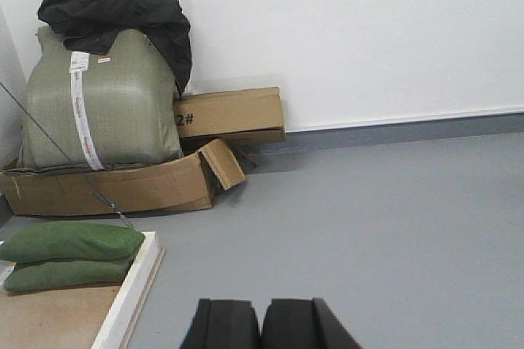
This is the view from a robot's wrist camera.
Please tell me whether the black garment or the green sack at pixel column 51, row 240 is farther from the camera.
a. the green sack
b. the black garment
b

How long is the green sack at pixel column 51, row 240, as best you can tell?
a. 0.17m
b. 0.28m
c. 0.46m
d. 0.11m
c

What's the green sack at pixel column 51, row 240's width?
a. 0.13m
b. 0.25m
c. 0.06m
a

how far away is the cardboard box at pixel column 184, row 184 from the camera in this shot
a. 9.12m
b. 2.01m
c. 4.28m
b

